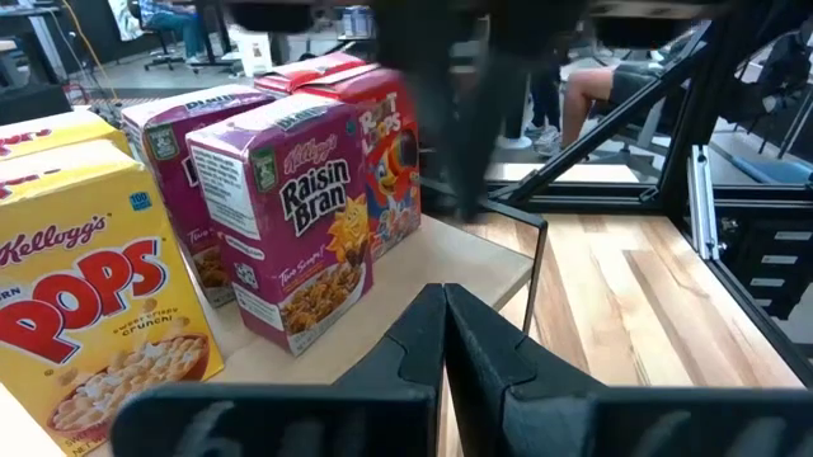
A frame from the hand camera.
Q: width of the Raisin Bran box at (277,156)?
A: 8.1 cm
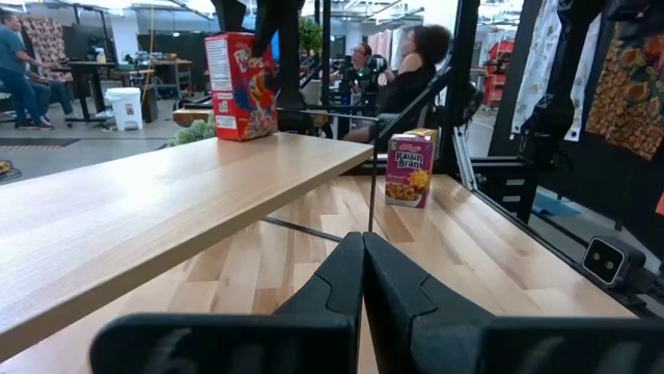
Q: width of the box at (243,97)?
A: 6.5 cm
